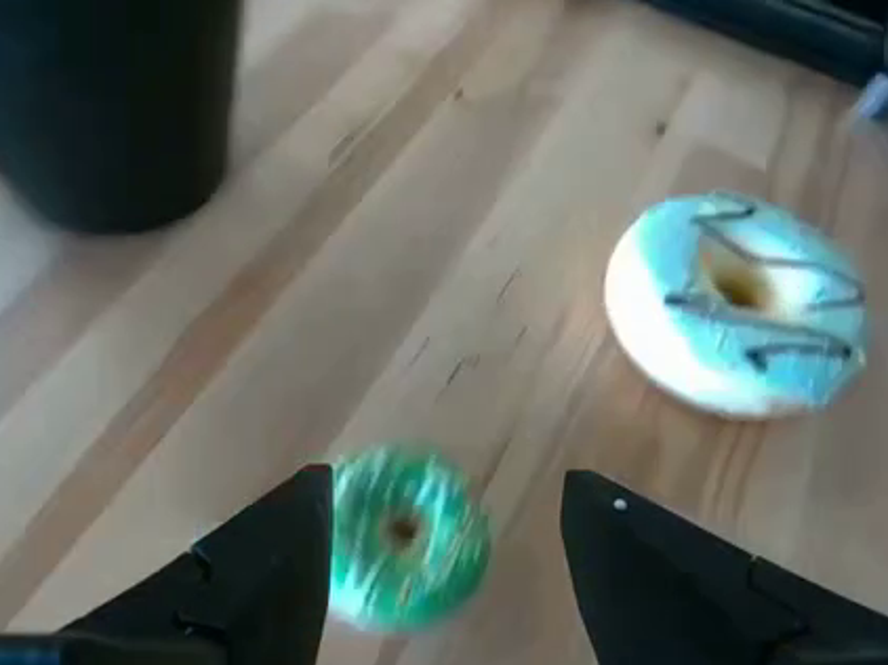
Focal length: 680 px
Input: How much farther forward along the gripper's pointing direction is the tiny green donut near x=400, y=539 than the fingertips, in centimeters? Answer in JSON.
Output: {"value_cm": 5.6}
Input: In the picture from the camera on the wrist, what's the up/down difference between the tiny green donut near x=400, y=539 and the gripper's direction line, in centimeters? Answer in JSON. Positive means down.
Output: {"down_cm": 4.2}
Input: Is the tiny green donut near x=400, y=539 sitting left or right of the fingertips? Answer in JSON.
Output: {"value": "left"}
